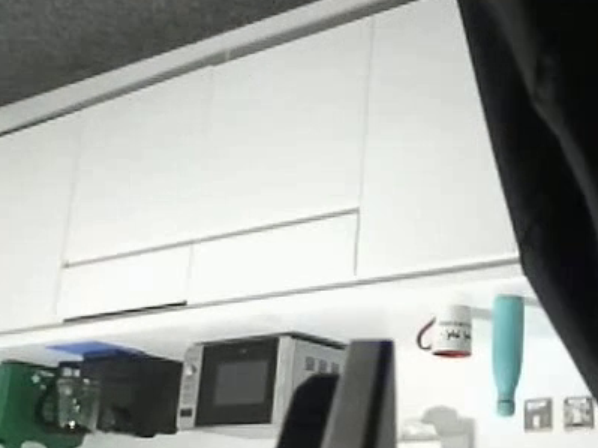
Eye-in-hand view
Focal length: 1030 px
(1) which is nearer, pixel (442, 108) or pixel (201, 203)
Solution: Pixel (442, 108)
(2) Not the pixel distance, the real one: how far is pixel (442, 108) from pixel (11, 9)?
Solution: About 4.7 feet
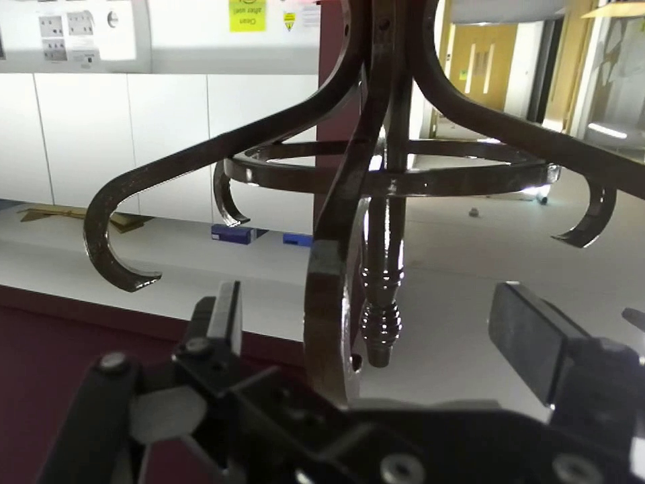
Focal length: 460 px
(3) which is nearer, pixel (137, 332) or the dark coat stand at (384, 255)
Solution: The dark coat stand at (384, 255)
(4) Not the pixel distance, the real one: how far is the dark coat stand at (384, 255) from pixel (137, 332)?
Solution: About 7.3 feet
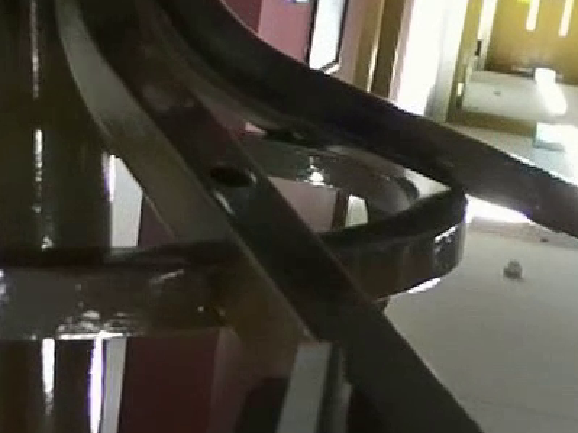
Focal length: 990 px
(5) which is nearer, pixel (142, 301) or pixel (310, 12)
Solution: Pixel (142, 301)
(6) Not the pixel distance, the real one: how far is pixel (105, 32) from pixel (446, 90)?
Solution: About 24.8 feet
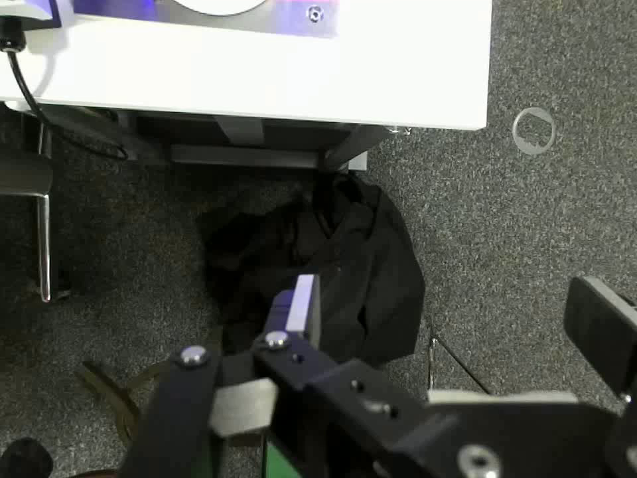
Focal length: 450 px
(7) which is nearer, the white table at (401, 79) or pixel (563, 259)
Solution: The white table at (401, 79)
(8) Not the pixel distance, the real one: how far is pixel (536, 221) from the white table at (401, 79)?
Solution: About 3.1 feet
